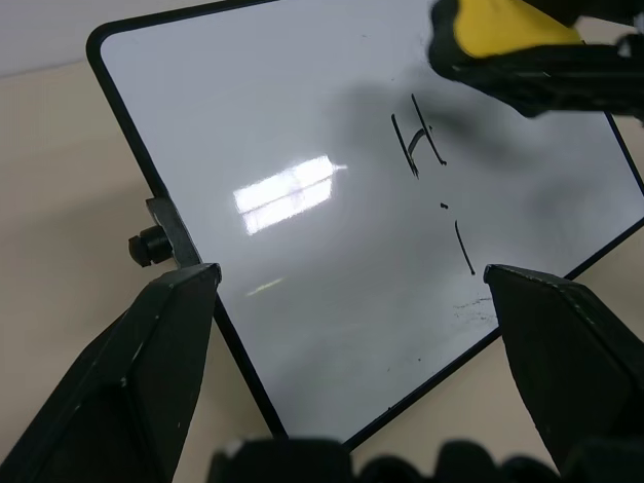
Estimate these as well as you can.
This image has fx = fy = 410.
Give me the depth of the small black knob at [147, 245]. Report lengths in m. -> It's 0.128 meters away.
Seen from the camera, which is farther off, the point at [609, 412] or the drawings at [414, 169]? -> The drawings at [414, 169], I'd say.
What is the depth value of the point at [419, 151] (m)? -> Close to 0.185 meters.
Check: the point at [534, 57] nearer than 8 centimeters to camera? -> no
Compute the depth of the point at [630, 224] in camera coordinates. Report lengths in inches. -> The point at [630, 224] sits about 10.0 inches away.
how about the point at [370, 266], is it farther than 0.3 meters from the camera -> no
